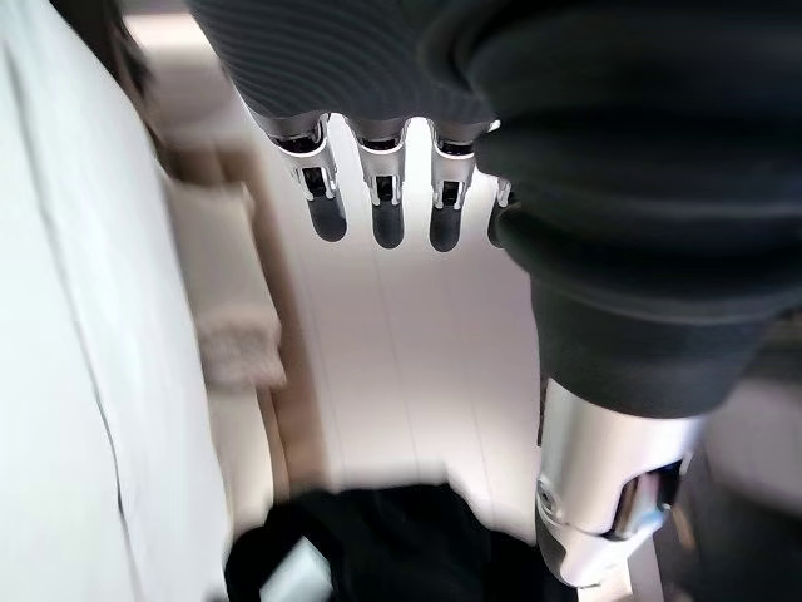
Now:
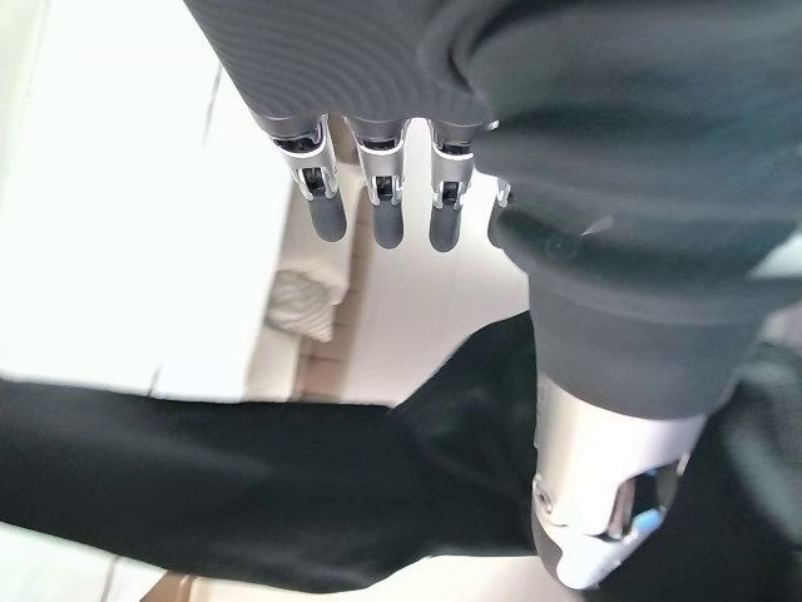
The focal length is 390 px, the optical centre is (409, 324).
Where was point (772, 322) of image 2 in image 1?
hidden
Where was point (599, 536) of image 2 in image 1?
on the gripper
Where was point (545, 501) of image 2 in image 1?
on the gripper
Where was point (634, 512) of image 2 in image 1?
on the gripper
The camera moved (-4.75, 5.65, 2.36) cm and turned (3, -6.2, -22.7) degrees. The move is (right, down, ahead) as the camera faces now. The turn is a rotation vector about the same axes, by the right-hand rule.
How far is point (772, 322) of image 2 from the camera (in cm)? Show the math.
In image 1: hidden, so can't triangulate
Depth by eye: about 12.8 cm
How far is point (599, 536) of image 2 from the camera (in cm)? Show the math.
In image 1: it moves with the camera, so can't triangulate
Depth by eye: about 9.5 cm
